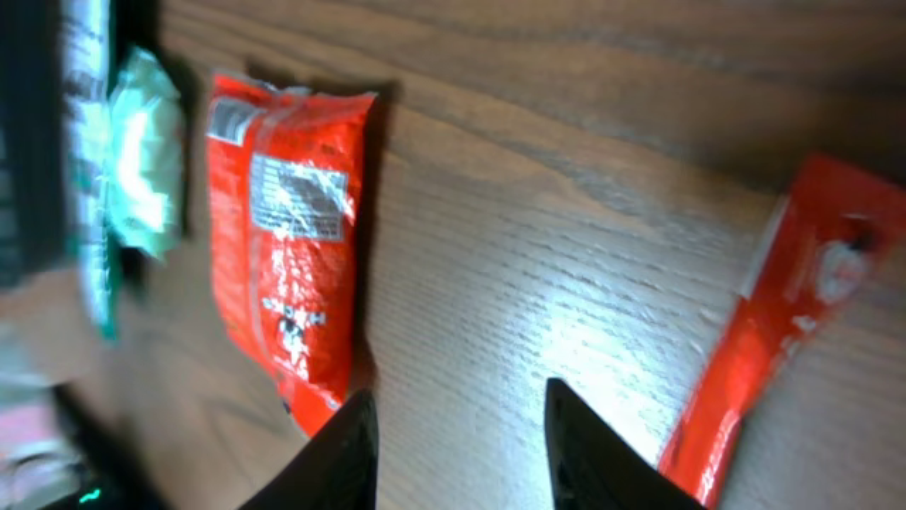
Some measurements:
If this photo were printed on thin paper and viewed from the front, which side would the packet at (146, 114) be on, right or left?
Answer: left
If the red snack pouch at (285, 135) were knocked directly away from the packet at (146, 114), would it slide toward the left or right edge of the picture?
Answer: right
